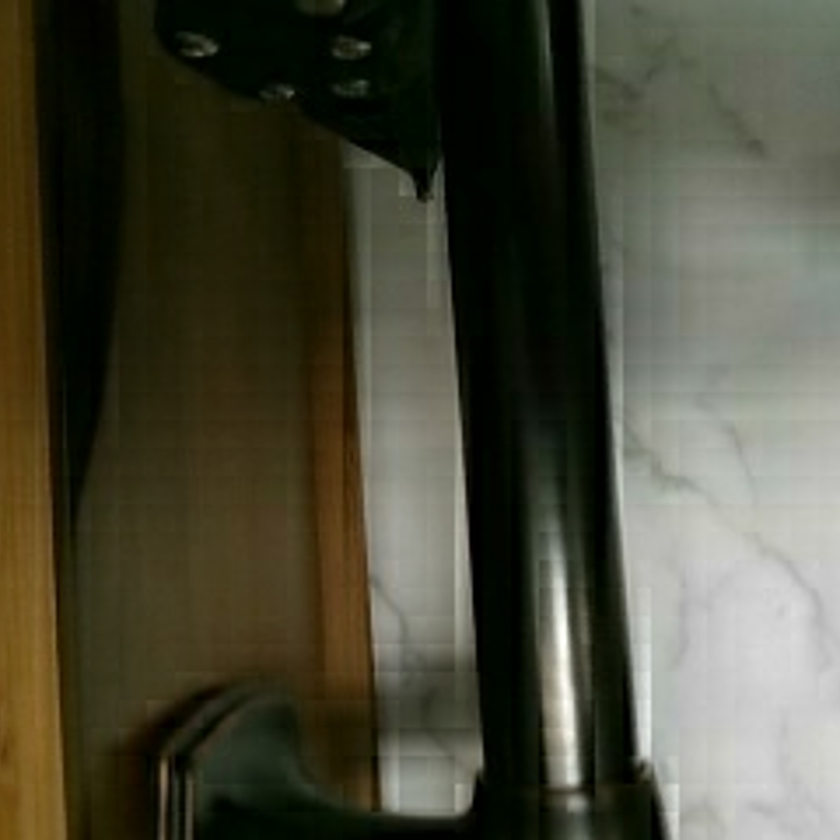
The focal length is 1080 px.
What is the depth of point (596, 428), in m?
0.147
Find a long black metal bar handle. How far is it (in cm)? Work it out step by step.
Pixel: (512, 64)
Endpoints: (462, 398), (605, 389)
Span in pixels = √((605 − 462)² + (398 − 389)²) = 143 px
Physical span ≈ 2.0 cm
Distance = focal length × physical span ÷ span in pixels = 1080 × 2.0 ÷ 143 = 15.1 cm
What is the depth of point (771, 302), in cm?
22.4
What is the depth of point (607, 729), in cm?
14.1
